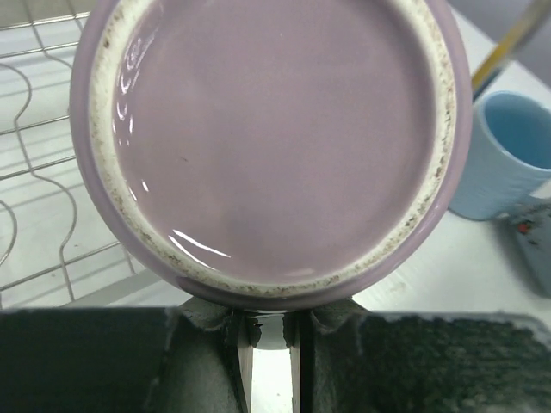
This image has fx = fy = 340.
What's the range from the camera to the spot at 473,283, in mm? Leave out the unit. 313
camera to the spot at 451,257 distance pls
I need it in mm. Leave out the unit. 322
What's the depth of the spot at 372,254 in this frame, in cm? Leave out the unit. 7.4
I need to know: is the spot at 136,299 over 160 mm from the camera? yes
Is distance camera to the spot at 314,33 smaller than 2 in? no
